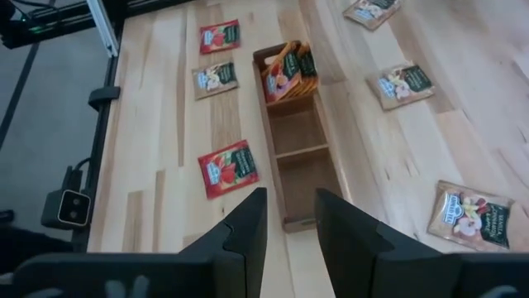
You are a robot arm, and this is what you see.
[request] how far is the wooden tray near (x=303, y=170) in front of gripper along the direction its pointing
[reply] The wooden tray near (x=303, y=170): 22.1 cm.
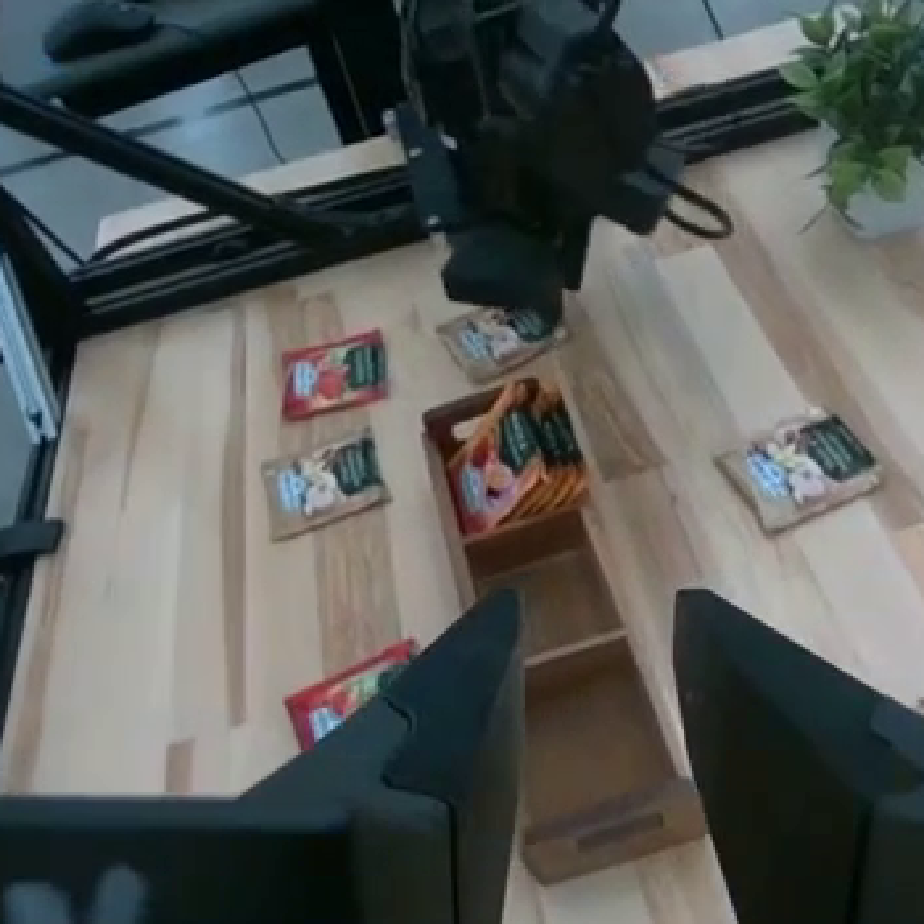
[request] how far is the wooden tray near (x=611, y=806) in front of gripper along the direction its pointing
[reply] The wooden tray near (x=611, y=806): 16.8 cm.
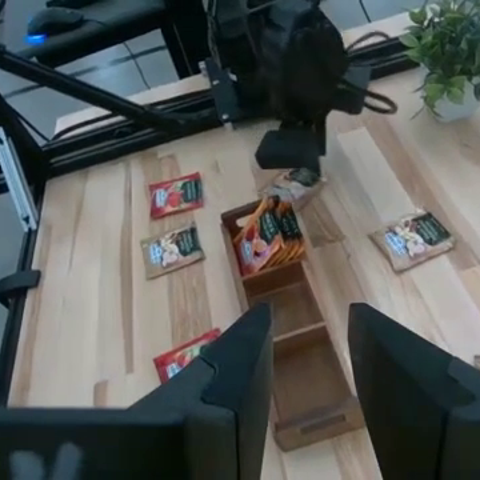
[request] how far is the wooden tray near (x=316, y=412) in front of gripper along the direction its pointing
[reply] The wooden tray near (x=316, y=412): 16.9 cm.
